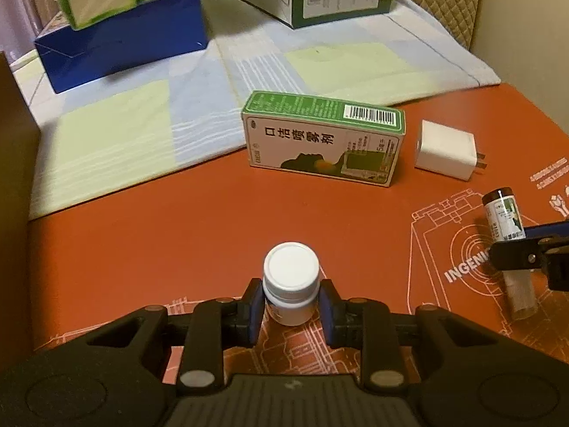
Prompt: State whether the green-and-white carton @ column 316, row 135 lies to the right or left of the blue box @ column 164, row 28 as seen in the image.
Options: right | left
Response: right

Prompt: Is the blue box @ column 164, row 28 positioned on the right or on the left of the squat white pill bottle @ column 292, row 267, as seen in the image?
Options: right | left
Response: left

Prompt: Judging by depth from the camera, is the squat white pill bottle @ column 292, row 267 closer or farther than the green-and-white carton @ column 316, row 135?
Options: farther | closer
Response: closer

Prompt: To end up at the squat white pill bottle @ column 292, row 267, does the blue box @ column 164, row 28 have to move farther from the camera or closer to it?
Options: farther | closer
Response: closer

